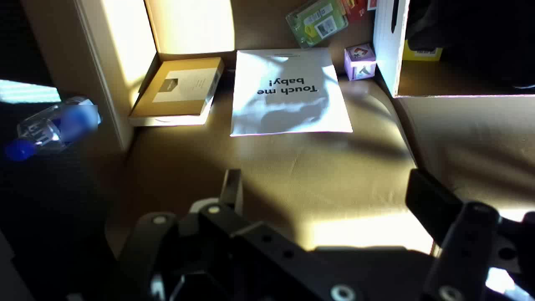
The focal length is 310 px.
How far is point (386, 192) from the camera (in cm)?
52.8
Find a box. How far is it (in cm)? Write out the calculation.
Position in the image: (359, 55)
Endpoints: (357, 45), (362, 78)
Apparent span = √((362 − 357)² + (78 − 45)²) = 33 px
Physical span ≈ 8.3 cm
Depth = focal length × physical span / apparent span = 310 × 8.3 / 33 = 78.0 cm
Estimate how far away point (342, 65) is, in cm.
80.6
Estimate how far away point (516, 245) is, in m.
0.11
